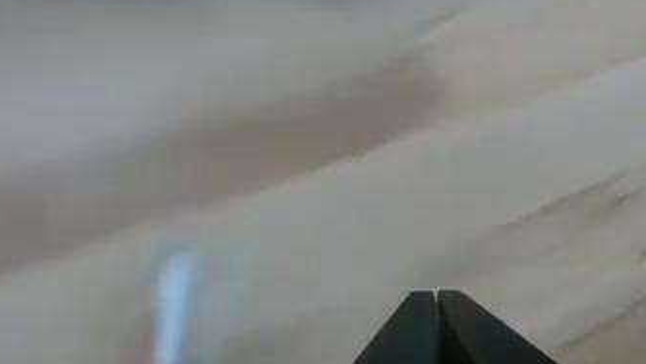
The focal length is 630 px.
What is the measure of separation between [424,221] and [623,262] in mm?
95

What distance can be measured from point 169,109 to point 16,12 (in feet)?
0.17

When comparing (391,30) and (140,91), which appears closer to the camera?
(140,91)

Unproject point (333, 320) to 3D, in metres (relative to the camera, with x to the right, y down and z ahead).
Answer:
(0.004, 0.047, 0.213)

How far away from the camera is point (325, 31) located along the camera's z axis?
22.8 centimetres

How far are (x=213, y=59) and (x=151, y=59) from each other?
19mm

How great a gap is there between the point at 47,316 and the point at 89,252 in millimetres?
21

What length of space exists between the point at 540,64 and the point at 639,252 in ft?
0.30

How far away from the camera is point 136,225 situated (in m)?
0.20

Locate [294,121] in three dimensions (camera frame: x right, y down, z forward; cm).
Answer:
(-0.9, -2.1, 22.0)

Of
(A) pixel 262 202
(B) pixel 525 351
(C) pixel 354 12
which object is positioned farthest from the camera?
(C) pixel 354 12

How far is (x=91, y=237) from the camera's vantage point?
7.70 inches

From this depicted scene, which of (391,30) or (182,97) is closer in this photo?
(182,97)

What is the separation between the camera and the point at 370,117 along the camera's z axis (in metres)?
0.23

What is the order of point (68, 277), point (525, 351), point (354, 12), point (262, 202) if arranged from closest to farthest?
point (525, 351) → point (68, 277) → point (262, 202) → point (354, 12)

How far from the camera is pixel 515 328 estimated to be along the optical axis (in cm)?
23.3

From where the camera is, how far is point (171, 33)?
0.21 metres

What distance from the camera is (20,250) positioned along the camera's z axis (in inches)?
7.46

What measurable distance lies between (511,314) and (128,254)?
13.9cm

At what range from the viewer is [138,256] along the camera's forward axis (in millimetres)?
199

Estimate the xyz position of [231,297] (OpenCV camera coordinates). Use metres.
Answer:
(-0.029, 0.037, 0.204)

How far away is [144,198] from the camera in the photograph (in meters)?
0.20

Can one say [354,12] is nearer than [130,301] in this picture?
No
